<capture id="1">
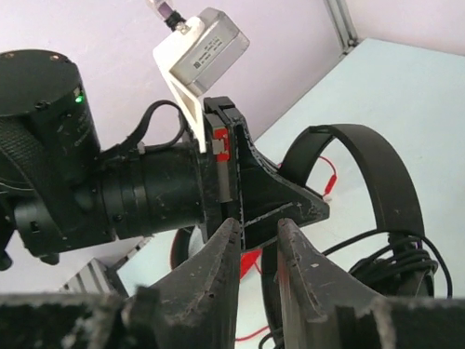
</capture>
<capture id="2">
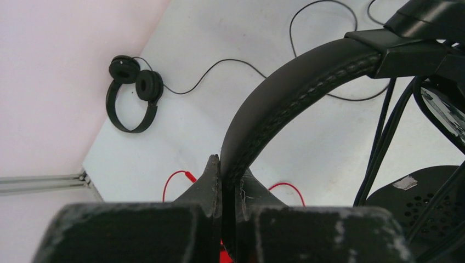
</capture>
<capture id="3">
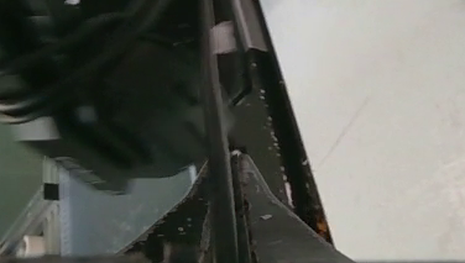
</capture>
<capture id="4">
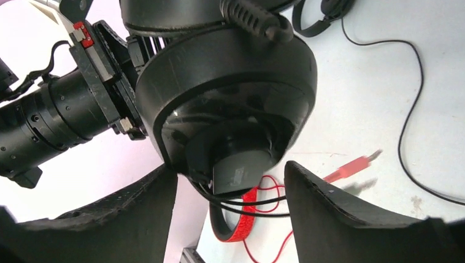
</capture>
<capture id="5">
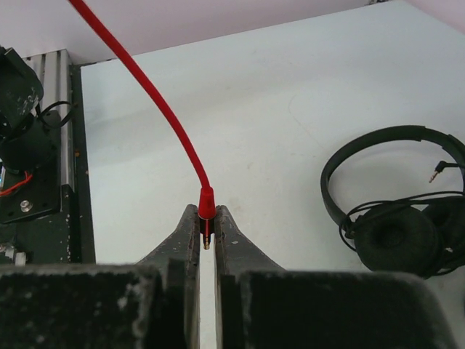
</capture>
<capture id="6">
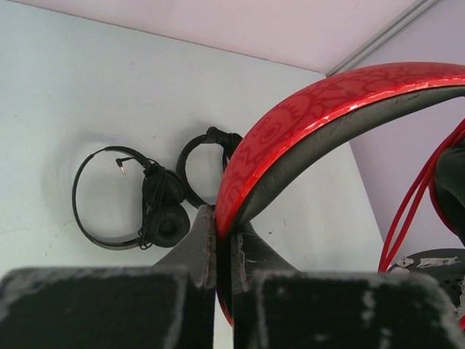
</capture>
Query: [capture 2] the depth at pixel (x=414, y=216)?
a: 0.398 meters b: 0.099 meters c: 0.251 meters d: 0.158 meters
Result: d: 0.158 meters
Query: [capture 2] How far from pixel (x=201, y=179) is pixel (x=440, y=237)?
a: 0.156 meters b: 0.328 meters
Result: a: 0.156 meters
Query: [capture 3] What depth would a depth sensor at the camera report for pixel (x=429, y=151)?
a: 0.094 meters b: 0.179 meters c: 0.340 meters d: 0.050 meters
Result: c: 0.340 meters
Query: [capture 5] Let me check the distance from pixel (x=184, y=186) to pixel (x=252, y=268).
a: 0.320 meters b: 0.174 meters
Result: a: 0.320 meters
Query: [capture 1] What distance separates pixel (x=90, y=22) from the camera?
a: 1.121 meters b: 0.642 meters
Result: b: 0.642 meters
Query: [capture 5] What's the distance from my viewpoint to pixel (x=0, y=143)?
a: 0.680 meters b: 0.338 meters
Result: b: 0.338 meters
